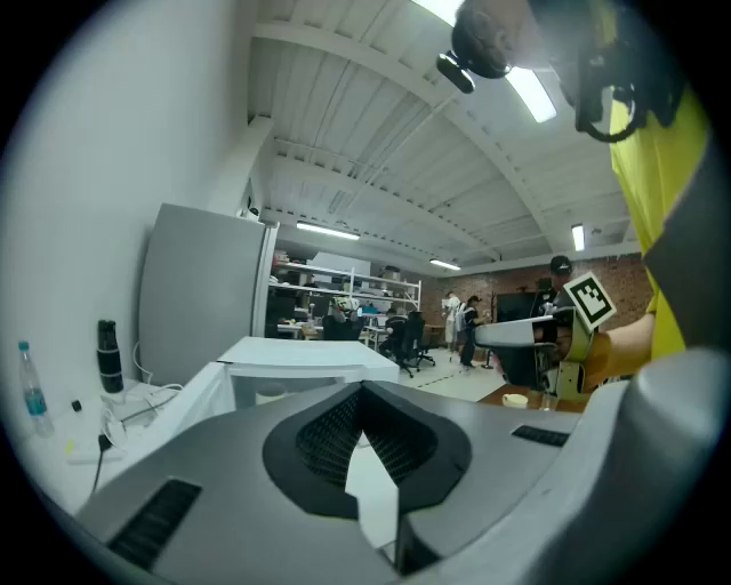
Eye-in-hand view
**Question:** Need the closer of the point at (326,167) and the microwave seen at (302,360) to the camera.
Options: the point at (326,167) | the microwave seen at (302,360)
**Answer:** the microwave seen at (302,360)

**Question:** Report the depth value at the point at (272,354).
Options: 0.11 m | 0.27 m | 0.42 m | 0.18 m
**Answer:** 0.42 m

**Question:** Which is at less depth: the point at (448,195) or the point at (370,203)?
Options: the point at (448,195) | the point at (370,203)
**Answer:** the point at (448,195)

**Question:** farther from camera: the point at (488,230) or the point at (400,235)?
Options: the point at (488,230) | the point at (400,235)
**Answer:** the point at (400,235)

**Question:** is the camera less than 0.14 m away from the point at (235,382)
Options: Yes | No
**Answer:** No

